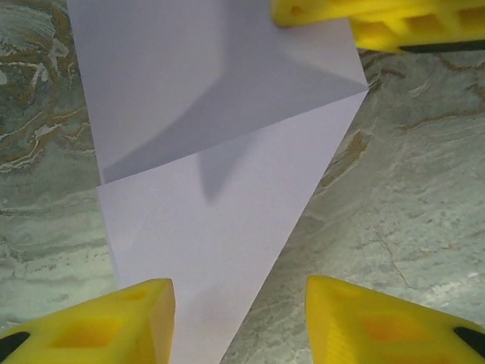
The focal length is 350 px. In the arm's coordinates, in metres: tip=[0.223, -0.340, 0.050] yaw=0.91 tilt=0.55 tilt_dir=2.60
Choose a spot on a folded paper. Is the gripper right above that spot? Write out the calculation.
Folded paper: pixel (211, 219)
Where the gripper would land: (243, 272)
Error right in the image ≈ -0.013 m
Error up in the image ≈ 0.019 m
Image right, in the arm's axes = (cos(yaw), sin(yaw)) = (cos(0.91), sin(0.91)) = (0.614, 0.790)
Image up, in the arm's axes = (-sin(yaw), cos(yaw)) = (-0.790, 0.614)
Move = error right · image right + error up · image up = -0.013 · (0.614, 0.790) + 0.019 · (-0.790, 0.614) = (-0.023, 0.001) m
Goal = tip + move = (0.223, -0.340) + (-0.023, 0.001) = (0.200, -0.339) m
Length of the move = √((-0.023)² + 0.001²) = 0.023 m
Lined up (within 0.02 m)? 0.023 ≥ 0.02, so no
